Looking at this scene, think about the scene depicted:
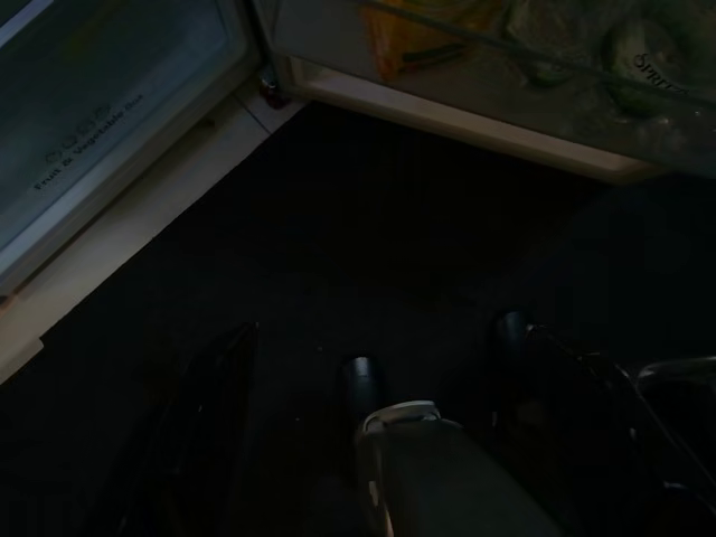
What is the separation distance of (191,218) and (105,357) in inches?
8.11

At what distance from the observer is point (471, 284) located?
610mm

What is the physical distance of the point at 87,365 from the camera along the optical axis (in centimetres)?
57.1

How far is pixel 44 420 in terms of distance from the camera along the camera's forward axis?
22.22 inches

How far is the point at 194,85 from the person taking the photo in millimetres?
518

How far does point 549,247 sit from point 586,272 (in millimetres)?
61

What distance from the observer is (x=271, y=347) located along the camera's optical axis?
0.59 meters

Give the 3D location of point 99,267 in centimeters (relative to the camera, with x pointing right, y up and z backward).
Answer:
(-33.8, -0.1, -58.3)

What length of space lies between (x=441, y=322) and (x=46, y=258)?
1.665ft

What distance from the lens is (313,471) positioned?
57.5cm

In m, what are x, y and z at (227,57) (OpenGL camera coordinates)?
(-0.153, 0.240, -0.518)

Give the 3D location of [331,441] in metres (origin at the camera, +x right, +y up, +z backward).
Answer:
(-0.038, -0.223, -0.583)

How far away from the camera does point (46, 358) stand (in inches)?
22.41

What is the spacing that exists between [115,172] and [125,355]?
22.7cm

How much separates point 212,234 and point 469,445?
0.45 m

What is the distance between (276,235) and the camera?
599 mm

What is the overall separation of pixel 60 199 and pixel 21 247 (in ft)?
0.24

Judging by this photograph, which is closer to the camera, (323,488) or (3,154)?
(3,154)

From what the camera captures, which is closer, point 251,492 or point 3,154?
point 3,154

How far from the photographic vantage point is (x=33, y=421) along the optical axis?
0.56 m
